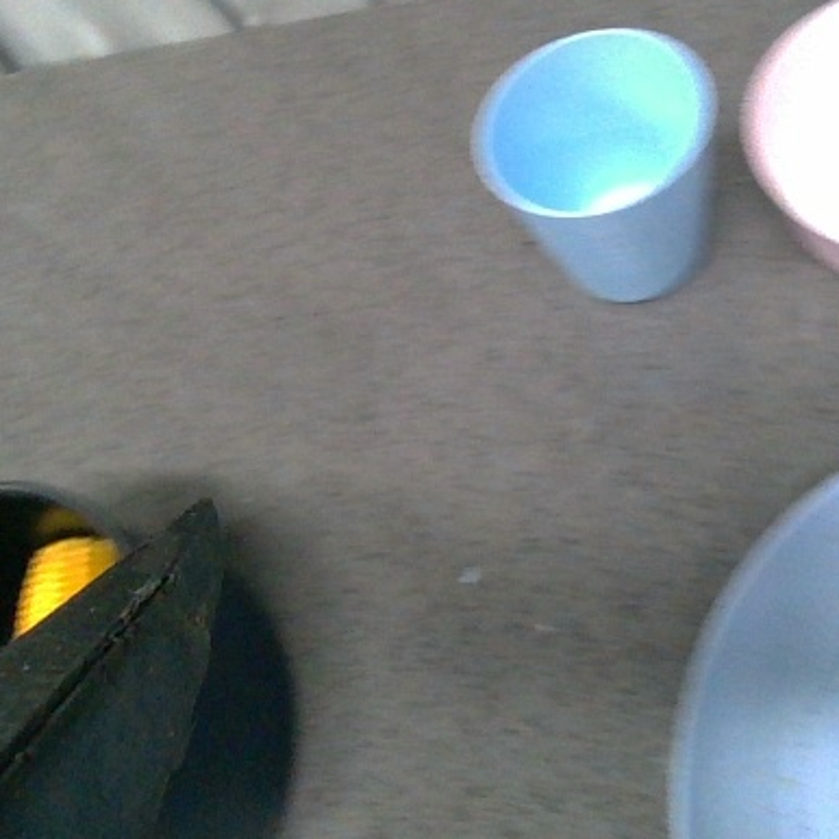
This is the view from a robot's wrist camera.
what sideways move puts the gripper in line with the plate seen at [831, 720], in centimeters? 9.3 right
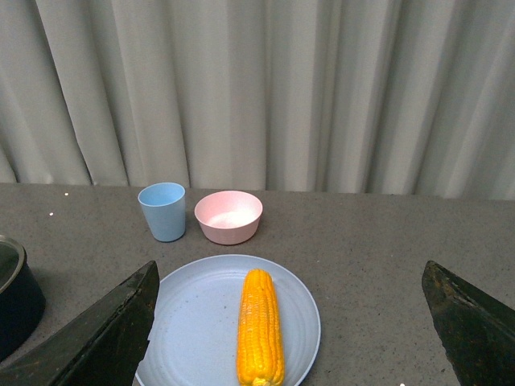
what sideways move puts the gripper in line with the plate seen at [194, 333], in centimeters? 8.7 left
